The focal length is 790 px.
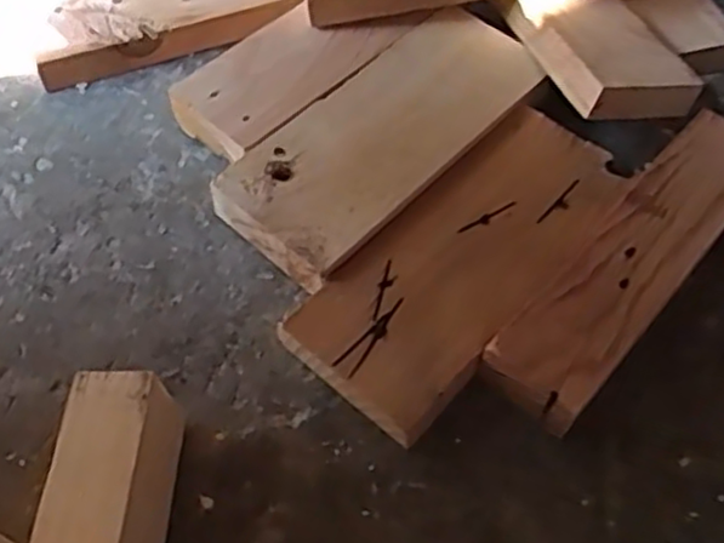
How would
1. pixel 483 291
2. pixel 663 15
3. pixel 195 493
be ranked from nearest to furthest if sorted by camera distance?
1. pixel 195 493
2. pixel 483 291
3. pixel 663 15

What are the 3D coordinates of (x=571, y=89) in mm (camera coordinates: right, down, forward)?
(116, -101, 444)

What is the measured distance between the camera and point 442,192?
1.393 ft

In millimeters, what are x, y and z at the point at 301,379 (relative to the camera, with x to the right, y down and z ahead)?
(-29, 53, 384)

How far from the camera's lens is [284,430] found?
0.37m

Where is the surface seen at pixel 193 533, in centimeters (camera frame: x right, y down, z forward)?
(-7.3, 11.4, 34.1)

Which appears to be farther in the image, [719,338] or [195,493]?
[719,338]

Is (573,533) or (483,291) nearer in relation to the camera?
(573,533)

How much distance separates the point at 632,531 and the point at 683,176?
0.604 feet

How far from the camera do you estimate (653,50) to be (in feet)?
1.53

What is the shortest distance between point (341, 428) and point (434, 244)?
0.345 ft

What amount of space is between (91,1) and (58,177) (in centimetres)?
12.6

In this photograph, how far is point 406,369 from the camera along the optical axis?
1.202 ft

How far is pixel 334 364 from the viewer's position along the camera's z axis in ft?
1.21

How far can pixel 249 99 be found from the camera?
445 millimetres

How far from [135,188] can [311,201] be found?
109mm

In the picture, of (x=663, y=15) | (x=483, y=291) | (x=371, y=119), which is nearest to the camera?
(x=483, y=291)

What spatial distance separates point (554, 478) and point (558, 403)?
0.123 feet

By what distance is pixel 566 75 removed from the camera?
445 mm

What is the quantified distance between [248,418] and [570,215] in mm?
196

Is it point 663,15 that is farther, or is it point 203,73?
point 663,15

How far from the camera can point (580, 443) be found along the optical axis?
373mm

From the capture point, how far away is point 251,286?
0.41m
